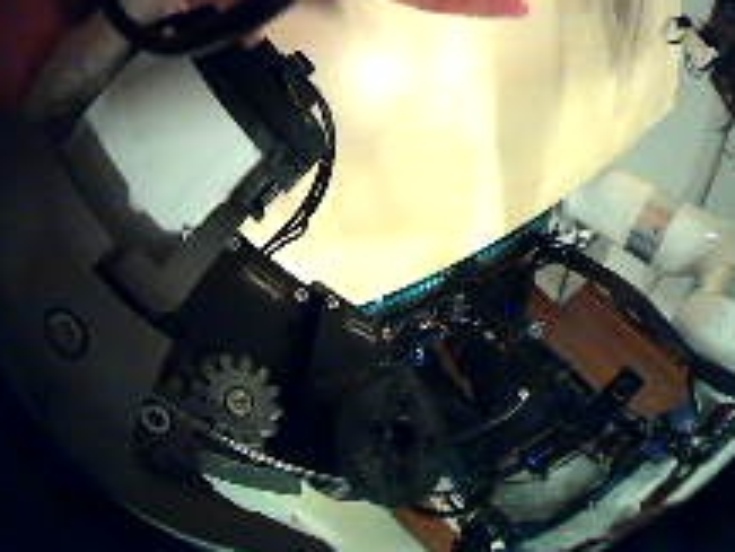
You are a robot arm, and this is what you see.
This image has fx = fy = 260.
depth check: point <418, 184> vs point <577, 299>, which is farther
Point <577, 299>, I'd say.
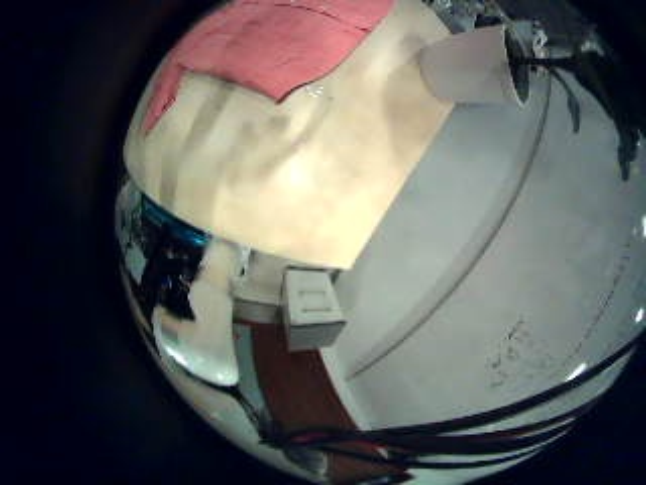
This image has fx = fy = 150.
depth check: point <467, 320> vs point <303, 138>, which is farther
Point <467, 320>, I'd say.
